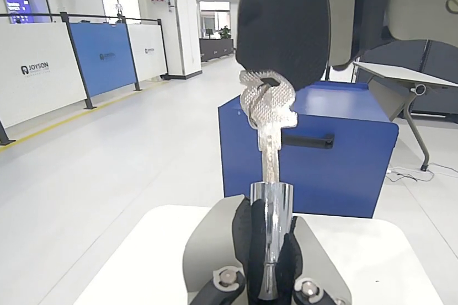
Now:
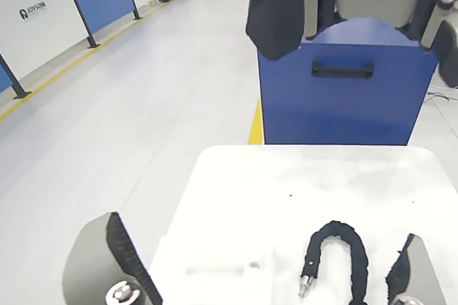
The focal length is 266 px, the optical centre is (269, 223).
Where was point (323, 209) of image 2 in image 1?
hidden
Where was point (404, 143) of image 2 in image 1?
[369, 215]
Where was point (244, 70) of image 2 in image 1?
hidden
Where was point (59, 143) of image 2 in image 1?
[27, 192]
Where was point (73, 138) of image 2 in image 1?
[43, 188]
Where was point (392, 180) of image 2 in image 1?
[354, 254]
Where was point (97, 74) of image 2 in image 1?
[87, 132]
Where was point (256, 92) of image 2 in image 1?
hidden
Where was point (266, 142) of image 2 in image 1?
hidden
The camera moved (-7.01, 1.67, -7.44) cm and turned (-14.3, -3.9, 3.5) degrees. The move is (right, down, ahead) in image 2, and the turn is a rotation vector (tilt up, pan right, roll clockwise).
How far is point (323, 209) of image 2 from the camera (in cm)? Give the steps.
In image 1: hidden, so can't triangulate
Depth ≈ 54.9 cm
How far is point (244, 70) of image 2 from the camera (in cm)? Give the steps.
In image 1: hidden, so can't triangulate
Depth ≈ 256.6 cm
